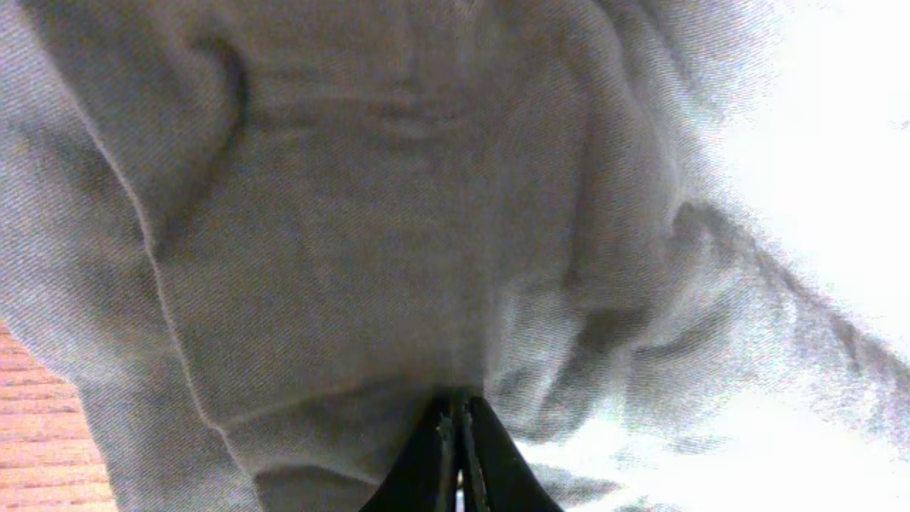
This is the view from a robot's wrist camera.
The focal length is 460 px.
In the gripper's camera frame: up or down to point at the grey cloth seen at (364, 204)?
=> up
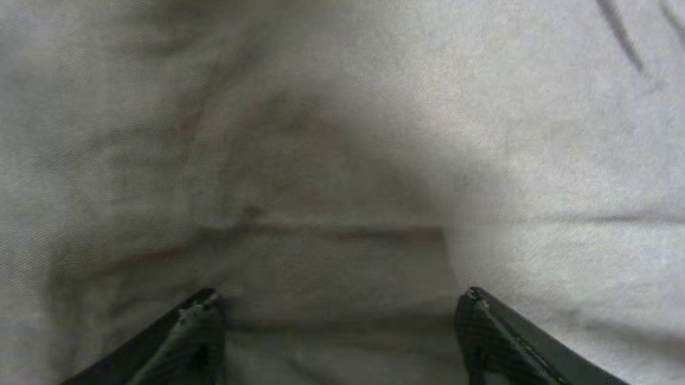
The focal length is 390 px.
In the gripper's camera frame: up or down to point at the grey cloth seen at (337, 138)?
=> up
